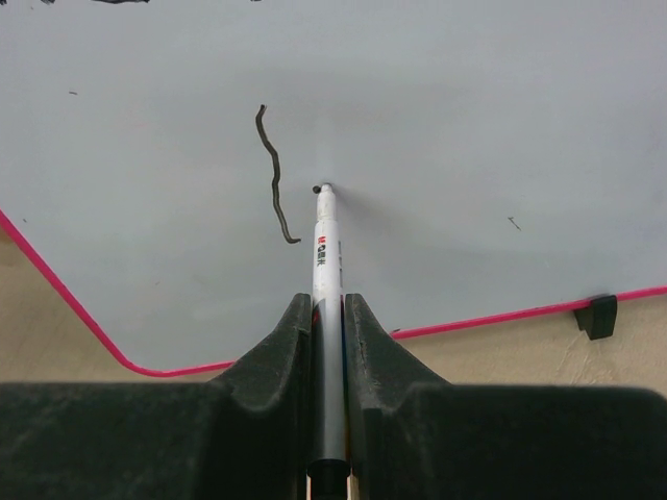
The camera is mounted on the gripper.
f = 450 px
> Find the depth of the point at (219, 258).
around 225 mm
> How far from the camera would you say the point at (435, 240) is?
around 222 mm
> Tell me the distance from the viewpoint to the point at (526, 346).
around 277 mm
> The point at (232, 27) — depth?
around 160 mm
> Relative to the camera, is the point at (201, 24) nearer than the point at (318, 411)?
no
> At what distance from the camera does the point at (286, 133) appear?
around 185 mm
